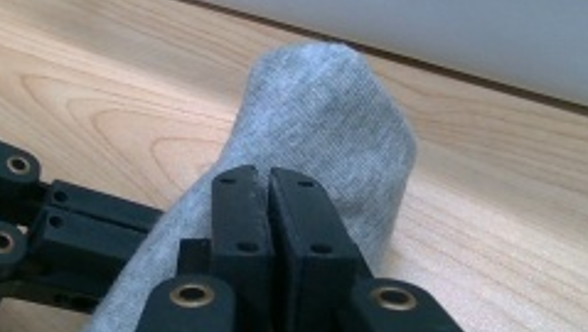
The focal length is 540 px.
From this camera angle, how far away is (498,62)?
0.173 m

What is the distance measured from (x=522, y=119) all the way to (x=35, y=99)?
0.170 m

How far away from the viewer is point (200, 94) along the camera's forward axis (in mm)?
191

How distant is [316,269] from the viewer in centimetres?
6.9

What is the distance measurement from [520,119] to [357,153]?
9.2 centimetres

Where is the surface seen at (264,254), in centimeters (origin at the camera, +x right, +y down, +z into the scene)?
(-0.4, 1.2, 7.1)

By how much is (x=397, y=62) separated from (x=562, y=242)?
0.267ft

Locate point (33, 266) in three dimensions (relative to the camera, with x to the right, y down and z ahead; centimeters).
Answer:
(-5.3, 2.0, 10.1)

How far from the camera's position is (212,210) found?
0.082 meters

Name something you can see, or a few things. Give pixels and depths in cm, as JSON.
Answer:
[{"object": "cloth", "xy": [330, 109], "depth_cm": 9.7}]

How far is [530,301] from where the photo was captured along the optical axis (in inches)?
5.28

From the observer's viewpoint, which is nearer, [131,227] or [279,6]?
[131,227]

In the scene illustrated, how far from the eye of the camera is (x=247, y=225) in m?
0.077

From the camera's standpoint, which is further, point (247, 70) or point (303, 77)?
point (247, 70)

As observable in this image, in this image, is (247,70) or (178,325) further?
(247,70)

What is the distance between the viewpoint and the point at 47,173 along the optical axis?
0.558 feet

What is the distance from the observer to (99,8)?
23.6cm

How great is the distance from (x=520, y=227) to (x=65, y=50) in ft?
0.594
